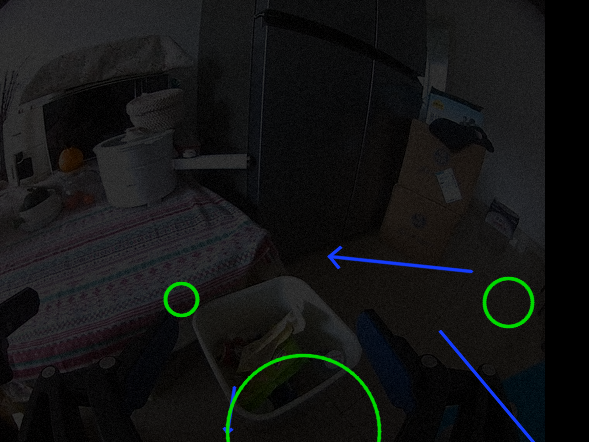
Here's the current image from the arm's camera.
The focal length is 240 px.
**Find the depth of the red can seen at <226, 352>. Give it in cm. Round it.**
39 cm

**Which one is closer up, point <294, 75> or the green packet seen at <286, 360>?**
the green packet seen at <286, 360>

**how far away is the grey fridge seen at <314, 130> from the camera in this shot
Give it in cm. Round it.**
64 cm

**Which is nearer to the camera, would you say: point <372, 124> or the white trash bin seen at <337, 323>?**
the white trash bin seen at <337, 323>

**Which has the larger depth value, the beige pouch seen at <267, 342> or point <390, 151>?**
point <390, 151>

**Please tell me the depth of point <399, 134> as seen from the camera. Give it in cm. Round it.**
89 cm

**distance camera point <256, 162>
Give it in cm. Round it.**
62 cm

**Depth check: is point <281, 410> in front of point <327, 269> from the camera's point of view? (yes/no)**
yes

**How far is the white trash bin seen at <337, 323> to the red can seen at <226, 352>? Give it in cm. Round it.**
21 cm

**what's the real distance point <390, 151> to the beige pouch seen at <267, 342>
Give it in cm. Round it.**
91 cm

